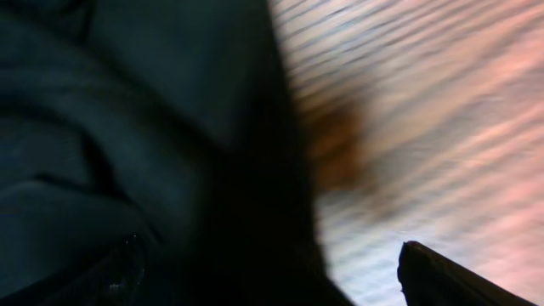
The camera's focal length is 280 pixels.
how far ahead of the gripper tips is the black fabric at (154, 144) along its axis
4cm.
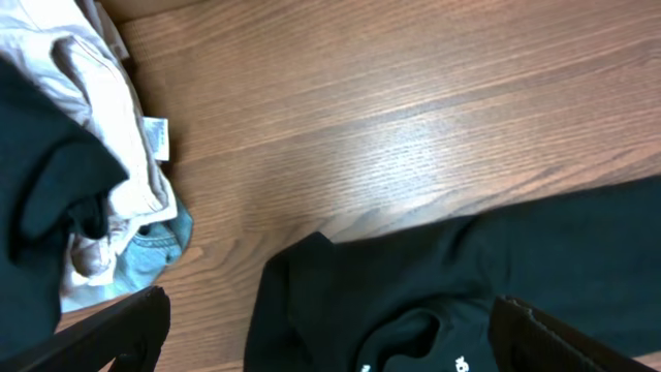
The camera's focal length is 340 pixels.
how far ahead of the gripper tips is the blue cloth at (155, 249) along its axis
17cm.
